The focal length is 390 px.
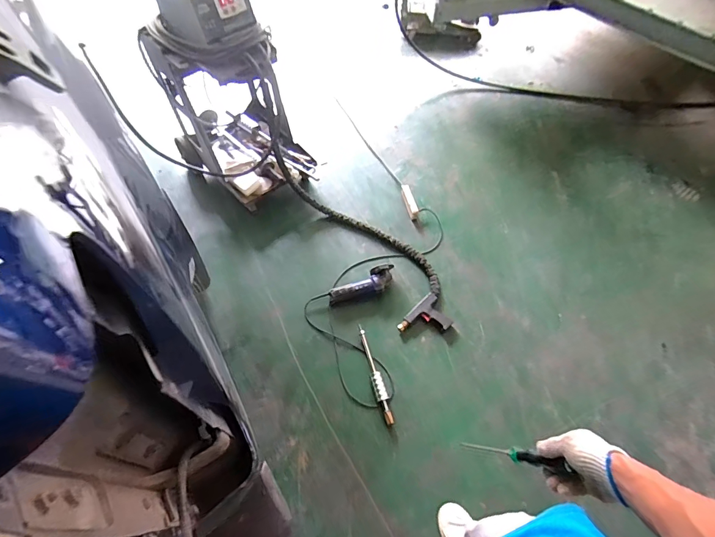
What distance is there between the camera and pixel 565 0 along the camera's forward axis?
1940mm

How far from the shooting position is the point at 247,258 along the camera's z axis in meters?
1.742

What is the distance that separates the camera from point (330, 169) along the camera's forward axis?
6.798 feet

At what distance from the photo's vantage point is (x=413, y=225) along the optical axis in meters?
1.825

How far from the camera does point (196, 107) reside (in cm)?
194.4

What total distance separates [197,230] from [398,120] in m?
1.259

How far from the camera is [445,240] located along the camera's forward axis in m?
1.795

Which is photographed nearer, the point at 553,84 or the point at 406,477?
the point at 406,477

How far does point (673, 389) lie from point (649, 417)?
0.178 metres

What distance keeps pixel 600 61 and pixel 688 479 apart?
6.743 feet

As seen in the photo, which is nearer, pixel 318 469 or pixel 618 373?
pixel 318 469

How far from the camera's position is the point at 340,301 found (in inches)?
63.04

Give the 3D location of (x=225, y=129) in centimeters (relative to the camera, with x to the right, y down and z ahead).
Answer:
(-65.6, -68.9, 195.5)

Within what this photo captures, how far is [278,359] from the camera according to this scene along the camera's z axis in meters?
1.510

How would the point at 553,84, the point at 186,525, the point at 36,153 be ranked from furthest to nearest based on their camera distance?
the point at 553,84 → the point at 186,525 → the point at 36,153

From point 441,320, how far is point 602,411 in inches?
24.90

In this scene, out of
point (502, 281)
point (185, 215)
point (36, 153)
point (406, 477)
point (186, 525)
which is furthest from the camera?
point (185, 215)

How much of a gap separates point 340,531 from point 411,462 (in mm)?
299

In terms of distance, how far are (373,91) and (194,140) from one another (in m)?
1.147

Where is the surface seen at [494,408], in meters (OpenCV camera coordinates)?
(0.482, 0.491, 1.386)

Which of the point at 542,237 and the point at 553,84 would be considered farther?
the point at 553,84

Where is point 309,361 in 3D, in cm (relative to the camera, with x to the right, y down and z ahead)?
(-18.3, 35.3, 150.5)

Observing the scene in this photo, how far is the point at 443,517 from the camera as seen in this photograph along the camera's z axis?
119.9cm
